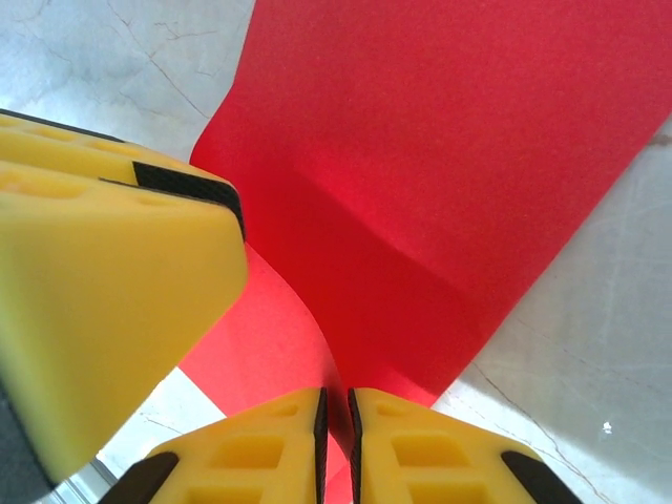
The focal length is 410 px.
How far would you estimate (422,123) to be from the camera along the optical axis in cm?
9.1

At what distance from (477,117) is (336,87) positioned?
0.115 feet

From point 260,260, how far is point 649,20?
0.10m

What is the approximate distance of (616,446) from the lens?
0.09m

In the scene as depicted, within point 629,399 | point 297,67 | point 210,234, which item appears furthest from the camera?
point 297,67

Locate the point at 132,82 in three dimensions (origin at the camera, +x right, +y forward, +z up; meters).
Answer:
(-0.068, 0.140, 0.059)

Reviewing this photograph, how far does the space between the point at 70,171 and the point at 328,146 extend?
57mm

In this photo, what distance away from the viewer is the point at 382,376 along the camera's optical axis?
11.1 centimetres

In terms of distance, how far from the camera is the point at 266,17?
106mm

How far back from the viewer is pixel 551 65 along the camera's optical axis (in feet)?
0.25

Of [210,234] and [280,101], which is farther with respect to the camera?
[280,101]

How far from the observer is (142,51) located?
5.30 inches

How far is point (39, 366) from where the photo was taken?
0.04m

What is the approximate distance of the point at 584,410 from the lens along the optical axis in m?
0.09

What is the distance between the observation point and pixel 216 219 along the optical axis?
0.209 feet

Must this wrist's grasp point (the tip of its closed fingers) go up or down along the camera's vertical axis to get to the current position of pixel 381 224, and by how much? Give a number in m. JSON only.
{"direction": "up", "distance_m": 0.042}

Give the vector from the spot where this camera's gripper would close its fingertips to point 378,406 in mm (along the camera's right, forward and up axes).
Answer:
(8, -15, 6)

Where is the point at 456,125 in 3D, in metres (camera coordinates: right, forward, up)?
(0.026, 0.087, 0.027)

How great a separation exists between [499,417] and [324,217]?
2.58 inches

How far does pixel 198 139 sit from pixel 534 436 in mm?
123

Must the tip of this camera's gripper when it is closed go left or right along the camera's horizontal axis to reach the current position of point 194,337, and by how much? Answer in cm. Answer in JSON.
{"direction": "left", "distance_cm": 2.2}

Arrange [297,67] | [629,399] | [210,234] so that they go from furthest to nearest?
1. [297,67]
2. [629,399]
3. [210,234]

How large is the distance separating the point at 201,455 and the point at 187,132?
0.334 ft

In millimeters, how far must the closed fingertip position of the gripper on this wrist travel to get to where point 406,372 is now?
24

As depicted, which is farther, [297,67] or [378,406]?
[297,67]

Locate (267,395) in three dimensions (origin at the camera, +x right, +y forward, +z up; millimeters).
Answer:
(-22, 141, -49)

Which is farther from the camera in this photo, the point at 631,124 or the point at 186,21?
the point at 186,21
